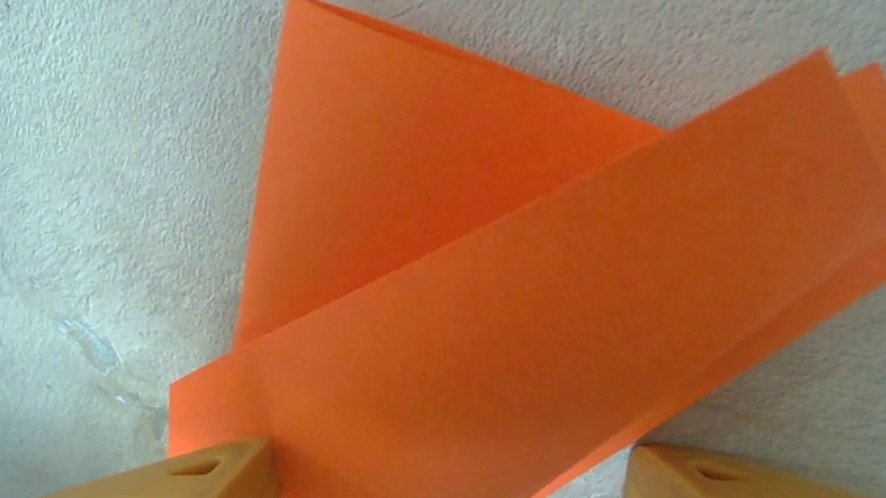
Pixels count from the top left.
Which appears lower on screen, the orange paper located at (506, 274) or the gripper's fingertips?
The gripper's fingertips are lower in the image.
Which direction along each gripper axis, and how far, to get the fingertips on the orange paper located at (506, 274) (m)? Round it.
Roughly 0.01 meters right, 0.04 meters up and 0.01 meters back.
